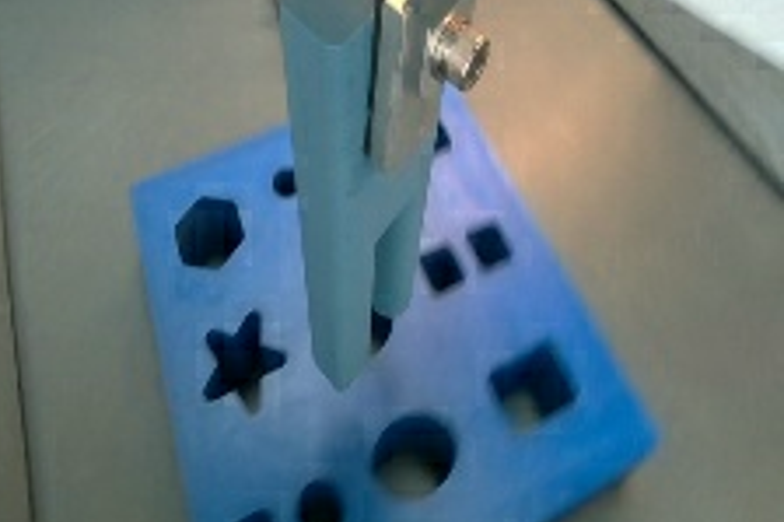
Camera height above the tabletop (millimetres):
322
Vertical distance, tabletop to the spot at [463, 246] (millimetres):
49
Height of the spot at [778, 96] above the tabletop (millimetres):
32
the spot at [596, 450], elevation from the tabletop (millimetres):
50
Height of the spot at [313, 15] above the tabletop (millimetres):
244
